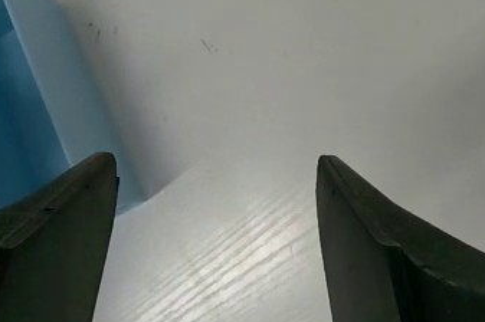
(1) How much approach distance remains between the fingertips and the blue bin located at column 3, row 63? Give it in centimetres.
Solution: 21.0 centimetres.
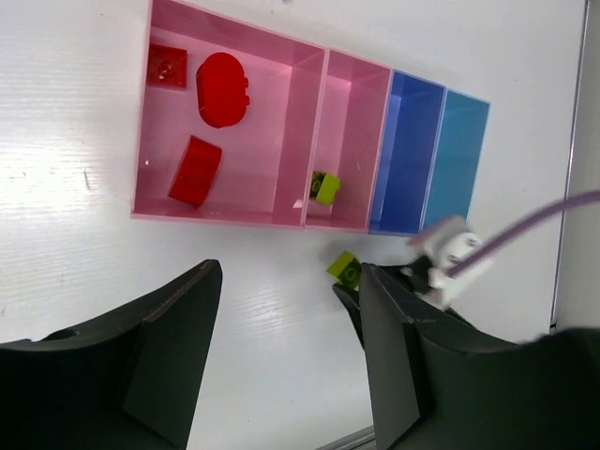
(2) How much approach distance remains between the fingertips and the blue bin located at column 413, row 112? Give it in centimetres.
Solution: 29.9 centimetres.
